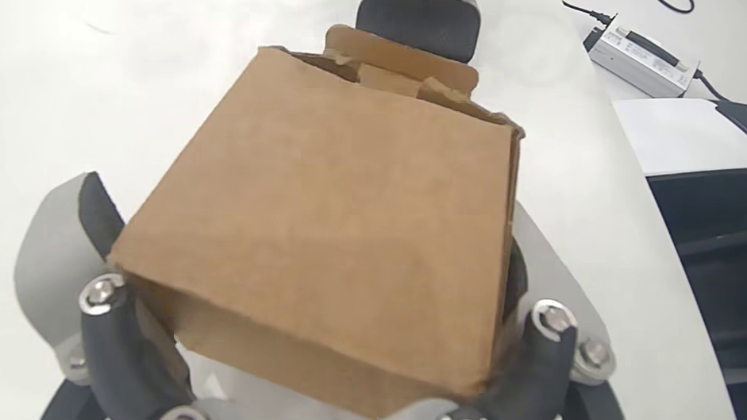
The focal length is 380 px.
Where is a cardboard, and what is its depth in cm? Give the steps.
Location: (325, 242)
Opposite edges: (178, 156), (504, 272)
Size in the image = √((504 − 178)² + (272 − 156)²) = 346 px
Physical size ≈ 8.8 cm
Distance from the camera = focal length × physical size / size in the image = 380 × 8.8 / 346 = 9.7 cm
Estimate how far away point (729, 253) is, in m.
0.477
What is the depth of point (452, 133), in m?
0.109
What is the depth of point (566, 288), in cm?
9.3
